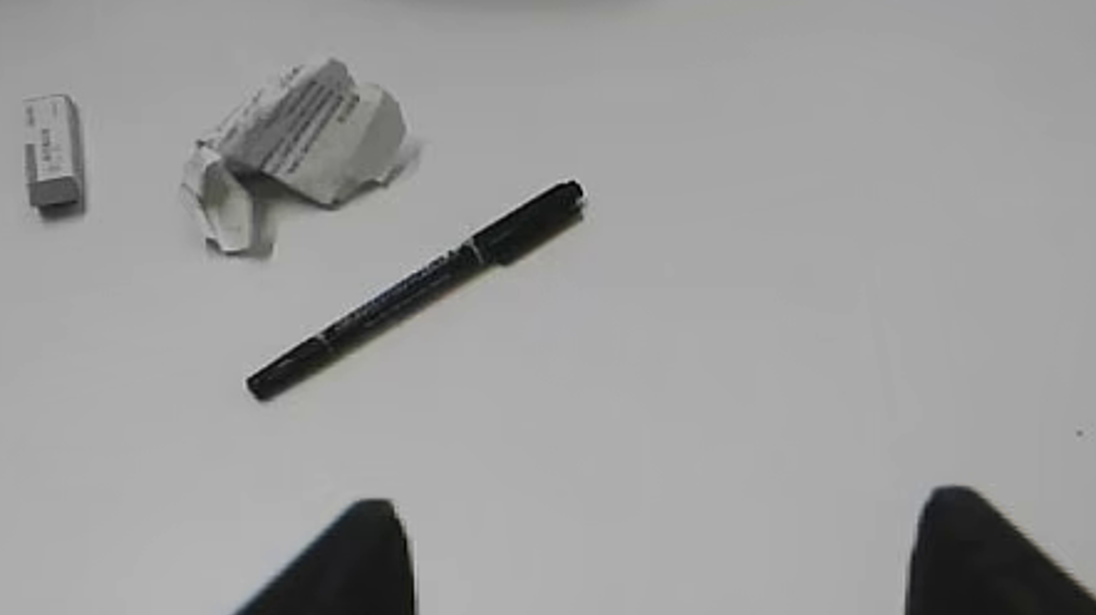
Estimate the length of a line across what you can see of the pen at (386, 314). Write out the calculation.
Real size ≈ 13.5 cm
Edges: (256, 396), (582, 193)
Apparent size = √((582 − 256)² + (396 − 193)²) = 384 px
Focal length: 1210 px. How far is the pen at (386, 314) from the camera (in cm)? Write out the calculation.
Distance = focal length × real size ÷ apparent size = 1210 × 13.5 ÷ 384 = 42.5 cm
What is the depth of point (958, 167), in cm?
48.1
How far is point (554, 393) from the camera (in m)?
0.406
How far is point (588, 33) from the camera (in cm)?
52.0
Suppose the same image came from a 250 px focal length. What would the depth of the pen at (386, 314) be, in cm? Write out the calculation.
Distance = focal length × real size ÷ apparent size = 250 × 13.5 ÷ 384 = 8.8 cm
